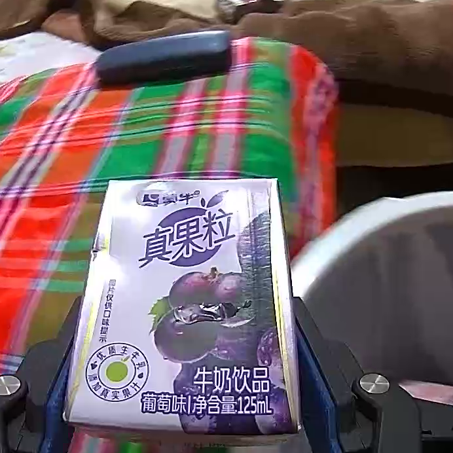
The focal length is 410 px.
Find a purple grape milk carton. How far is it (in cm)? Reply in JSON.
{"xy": [184, 344], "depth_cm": 8.4}
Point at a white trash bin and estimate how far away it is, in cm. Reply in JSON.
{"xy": [435, 285], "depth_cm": 22.0}
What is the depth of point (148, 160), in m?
0.288
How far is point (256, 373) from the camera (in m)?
0.079
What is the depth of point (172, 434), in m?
0.074
